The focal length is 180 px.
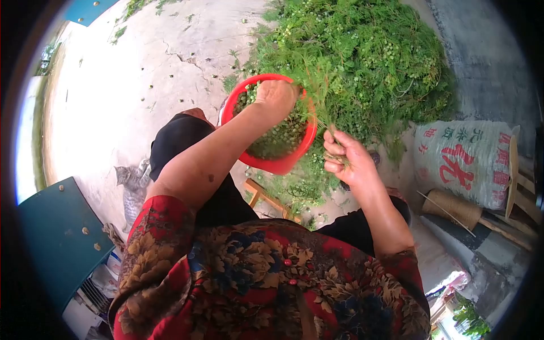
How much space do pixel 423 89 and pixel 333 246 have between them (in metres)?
0.803

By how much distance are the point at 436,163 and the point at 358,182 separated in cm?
67.6

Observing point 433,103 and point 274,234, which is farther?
point 433,103

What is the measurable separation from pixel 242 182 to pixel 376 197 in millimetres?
584

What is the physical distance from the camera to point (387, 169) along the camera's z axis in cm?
84.4

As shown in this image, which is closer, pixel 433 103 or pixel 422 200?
pixel 433 103

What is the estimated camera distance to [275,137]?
51.9 cm

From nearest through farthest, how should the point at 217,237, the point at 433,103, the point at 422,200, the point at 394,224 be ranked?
the point at 217,237
the point at 394,224
the point at 433,103
the point at 422,200

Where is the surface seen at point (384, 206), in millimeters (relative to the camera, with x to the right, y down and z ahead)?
(194, 75, 285)

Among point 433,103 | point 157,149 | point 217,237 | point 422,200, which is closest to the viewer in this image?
point 217,237

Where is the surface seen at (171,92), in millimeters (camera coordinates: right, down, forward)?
(-532, -358, 656)

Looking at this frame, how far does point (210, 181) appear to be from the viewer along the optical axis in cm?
23.9

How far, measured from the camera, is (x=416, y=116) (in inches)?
28.09

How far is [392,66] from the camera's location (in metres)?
0.506

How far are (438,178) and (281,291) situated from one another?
2.931 feet

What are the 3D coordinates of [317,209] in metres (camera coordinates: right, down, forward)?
(0.170, 0.208, 0.834)

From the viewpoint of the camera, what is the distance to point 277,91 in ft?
1.014

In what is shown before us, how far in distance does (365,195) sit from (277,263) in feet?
0.655

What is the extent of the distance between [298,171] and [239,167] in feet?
0.864

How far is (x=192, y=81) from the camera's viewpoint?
656mm

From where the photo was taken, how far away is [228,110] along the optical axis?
478 millimetres

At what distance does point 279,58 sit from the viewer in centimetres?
62.0
